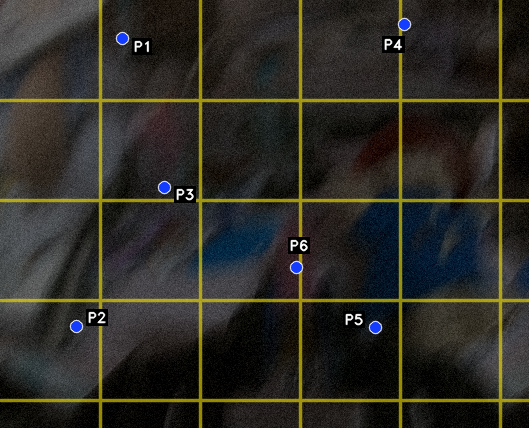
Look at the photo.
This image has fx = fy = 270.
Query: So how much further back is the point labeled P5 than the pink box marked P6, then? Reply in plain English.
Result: The point labeled P5 sits 23 millimetres further back.
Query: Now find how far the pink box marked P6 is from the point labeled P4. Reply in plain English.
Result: 466 millimetres or so.
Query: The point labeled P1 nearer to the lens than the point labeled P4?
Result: no
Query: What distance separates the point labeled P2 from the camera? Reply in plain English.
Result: I'd say 146 millimetres.
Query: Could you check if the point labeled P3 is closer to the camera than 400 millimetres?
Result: yes
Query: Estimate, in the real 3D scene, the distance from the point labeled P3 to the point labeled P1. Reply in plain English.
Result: I get 544 millimetres.
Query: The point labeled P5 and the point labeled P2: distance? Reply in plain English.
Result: Somewhere around 195 millimetres.
